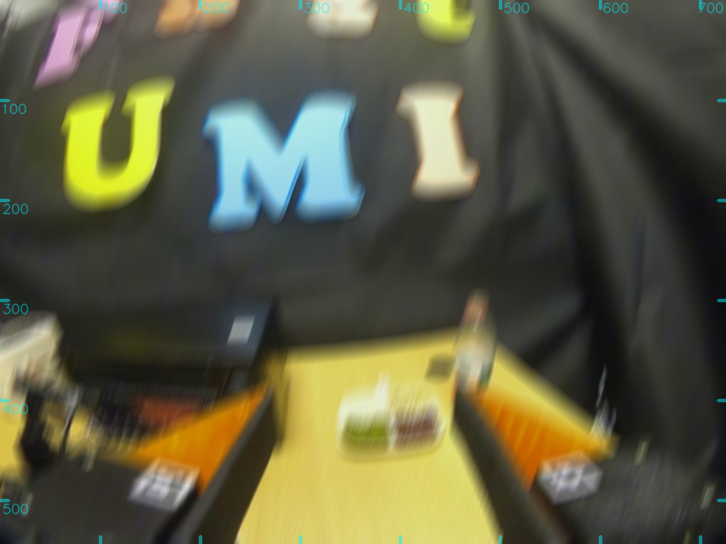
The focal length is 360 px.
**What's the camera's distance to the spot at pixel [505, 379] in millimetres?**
572mm

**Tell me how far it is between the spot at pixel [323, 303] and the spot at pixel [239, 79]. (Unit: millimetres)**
602mm

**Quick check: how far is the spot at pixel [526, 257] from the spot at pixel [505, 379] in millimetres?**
378mm

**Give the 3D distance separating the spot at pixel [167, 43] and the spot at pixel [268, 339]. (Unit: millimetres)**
826mm

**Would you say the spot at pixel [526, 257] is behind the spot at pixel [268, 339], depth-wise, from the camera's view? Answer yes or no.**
yes

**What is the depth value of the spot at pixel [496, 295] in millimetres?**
803mm

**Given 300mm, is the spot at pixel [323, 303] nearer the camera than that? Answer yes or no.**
no

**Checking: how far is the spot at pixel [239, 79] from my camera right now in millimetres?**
641mm

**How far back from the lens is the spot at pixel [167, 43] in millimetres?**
587mm

